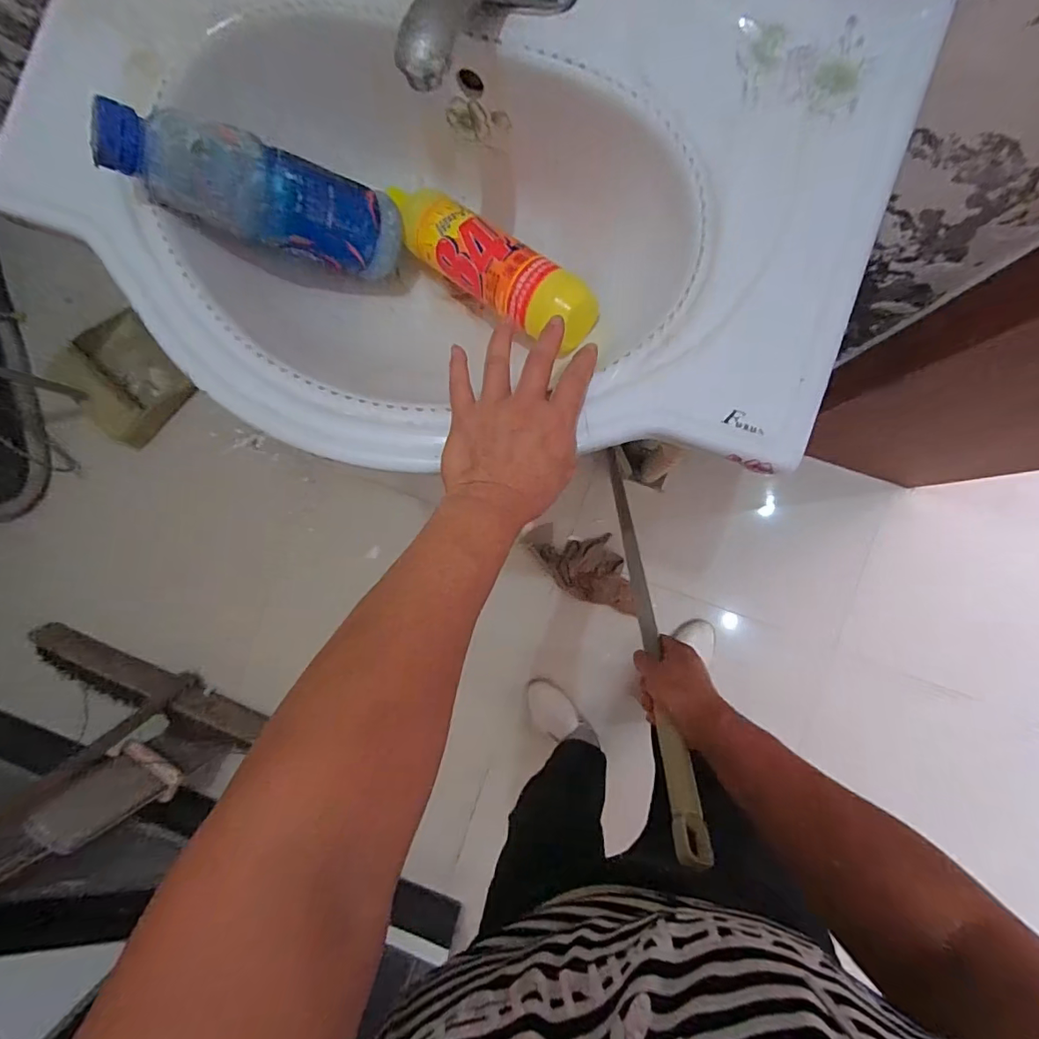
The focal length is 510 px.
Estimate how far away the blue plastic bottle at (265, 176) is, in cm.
40.1
